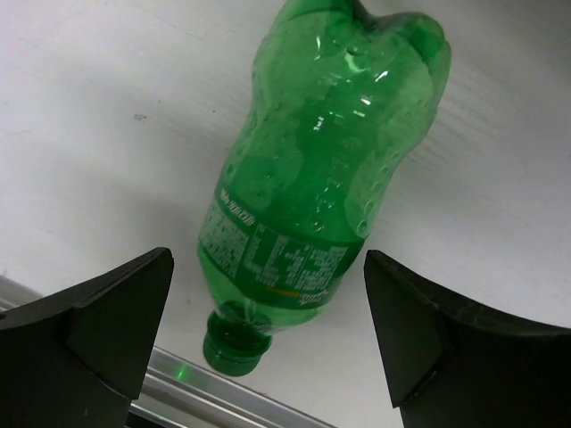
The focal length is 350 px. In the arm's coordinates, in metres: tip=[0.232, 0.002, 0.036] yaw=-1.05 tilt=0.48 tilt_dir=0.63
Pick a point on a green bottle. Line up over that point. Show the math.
Green bottle: at (350, 80)
Where the gripper would land: (266, 256)
Gap right in the image ≈ 0.028 m
Gap up in the image ≈ 0.071 m
Image right, in the arm's axes = (cos(yaw), sin(yaw)) = (cos(-1.05), sin(-1.05)) = (0.498, -0.867)
Image up, in the arm's axes = (-sin(yaw), cos(yaw)) = (0.867, 0.498)
Move = gap right · image right + gap up · image up = 0.028 · (0.498, -0.867) + 0.071 · (0.867, 0.498) = (0.076, 0.011) m
Target = tip + move = (0.232, 0.002) + (0.076, 0.011) = (0.308, 0.013) m
Length of the move = √(0.076² + 0.011²) = 0.077 m
Already lined up (within 0.02 m)? 0.077 ≥ 0.02, so no
